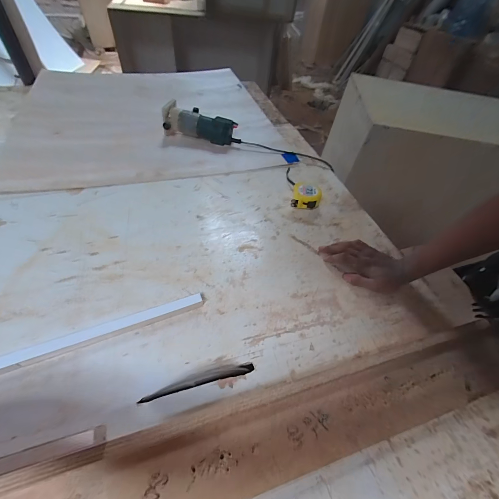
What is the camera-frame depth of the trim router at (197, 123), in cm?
84.7
